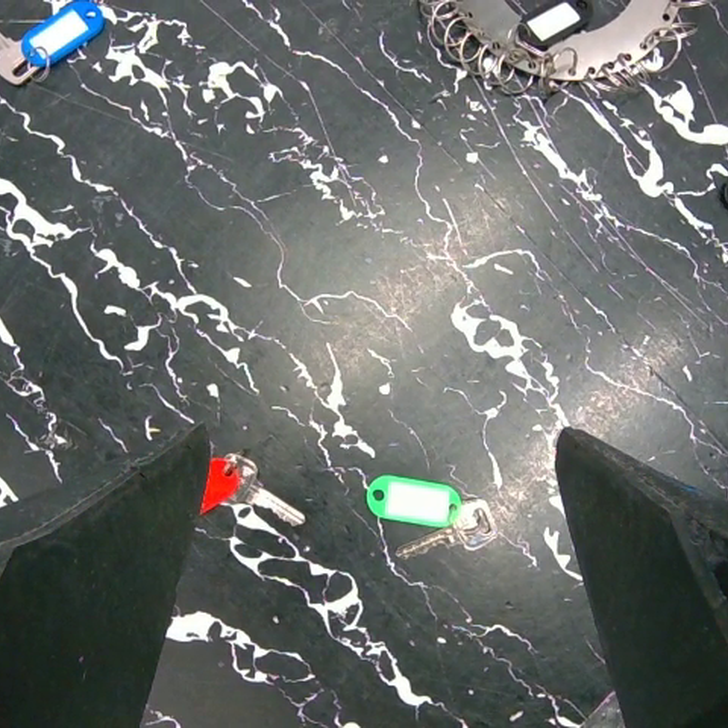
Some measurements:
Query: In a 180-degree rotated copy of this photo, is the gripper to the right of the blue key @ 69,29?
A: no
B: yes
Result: A
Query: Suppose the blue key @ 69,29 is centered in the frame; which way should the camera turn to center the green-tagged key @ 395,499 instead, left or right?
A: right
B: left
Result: A
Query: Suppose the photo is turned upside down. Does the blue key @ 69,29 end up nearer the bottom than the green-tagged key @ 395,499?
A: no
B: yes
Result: B
